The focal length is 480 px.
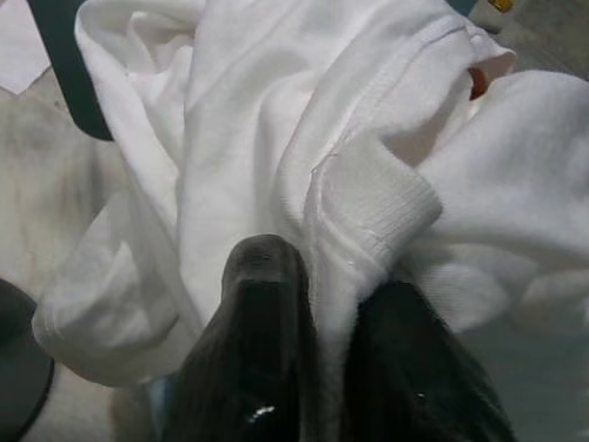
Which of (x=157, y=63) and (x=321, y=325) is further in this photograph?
(x=157, y=63)

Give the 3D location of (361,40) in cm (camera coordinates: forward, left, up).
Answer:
(13.0, -1.8, 4.9)

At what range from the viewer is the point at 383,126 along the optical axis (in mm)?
102

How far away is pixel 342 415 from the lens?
68 mm

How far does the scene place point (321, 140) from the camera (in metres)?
0.103

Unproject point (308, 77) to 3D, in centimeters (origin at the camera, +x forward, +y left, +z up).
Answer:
(13.7, -0.4, 4.1)

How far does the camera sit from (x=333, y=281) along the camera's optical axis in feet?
0.220

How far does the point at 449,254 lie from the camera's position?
0.089m

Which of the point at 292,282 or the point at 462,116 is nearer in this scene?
the point at 292,282

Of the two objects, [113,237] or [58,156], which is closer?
[113,237]

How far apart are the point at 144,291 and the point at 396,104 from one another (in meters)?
0.166

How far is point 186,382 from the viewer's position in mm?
60

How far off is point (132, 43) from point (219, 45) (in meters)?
0.074

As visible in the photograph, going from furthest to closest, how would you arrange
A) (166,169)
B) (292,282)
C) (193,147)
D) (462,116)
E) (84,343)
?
(84,343) → (166,169) → (193,147) → (462,116) → (292,282)

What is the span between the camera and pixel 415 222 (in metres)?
0.070

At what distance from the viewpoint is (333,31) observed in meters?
0.148

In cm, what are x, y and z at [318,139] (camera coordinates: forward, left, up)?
(10.3, -0.5, 1.7)

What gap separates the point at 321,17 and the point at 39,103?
93.0 cm

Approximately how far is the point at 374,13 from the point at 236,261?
0.351 feet

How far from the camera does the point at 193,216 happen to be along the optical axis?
125 millimetres

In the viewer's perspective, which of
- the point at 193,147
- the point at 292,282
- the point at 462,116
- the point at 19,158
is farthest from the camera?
the point at 19,158

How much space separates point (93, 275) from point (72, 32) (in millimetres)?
153

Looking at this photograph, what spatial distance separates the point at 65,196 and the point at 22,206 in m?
0.070
